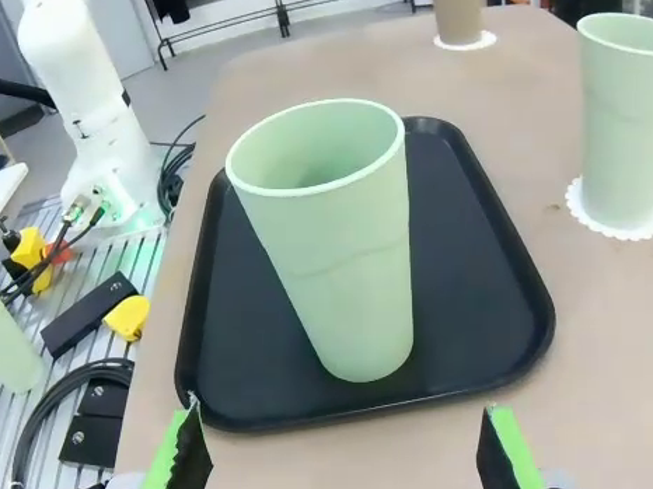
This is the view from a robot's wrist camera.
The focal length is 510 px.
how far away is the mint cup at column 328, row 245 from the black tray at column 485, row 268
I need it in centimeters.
Approximately 18.2 centimeters.
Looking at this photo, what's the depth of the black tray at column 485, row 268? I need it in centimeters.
Maybe 36.8 centimeters.
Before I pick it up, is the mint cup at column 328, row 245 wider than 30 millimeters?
Yes
